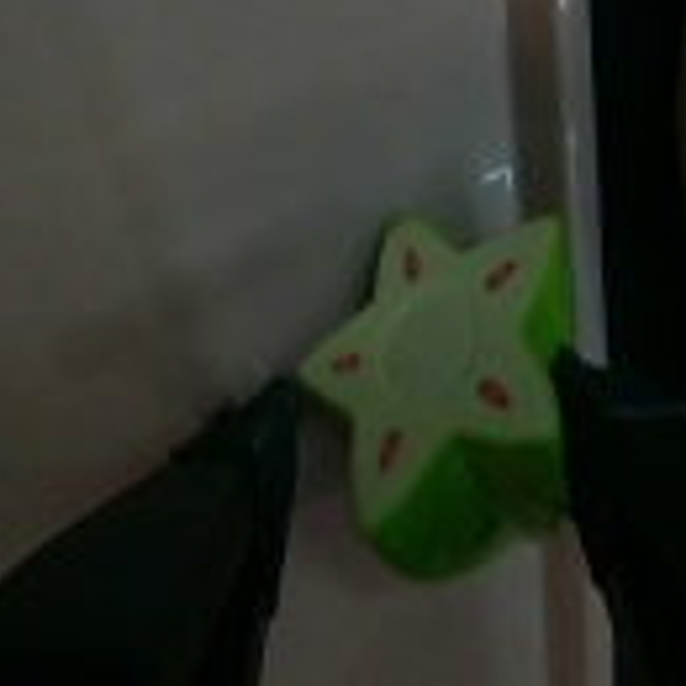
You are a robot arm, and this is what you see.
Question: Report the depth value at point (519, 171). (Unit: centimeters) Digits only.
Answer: 15.6

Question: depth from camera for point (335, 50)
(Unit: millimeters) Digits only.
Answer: 144

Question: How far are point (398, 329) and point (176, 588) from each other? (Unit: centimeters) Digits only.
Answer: 6.7

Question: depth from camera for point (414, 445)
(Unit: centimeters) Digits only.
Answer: 13.6

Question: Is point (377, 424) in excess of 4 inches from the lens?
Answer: Yes.

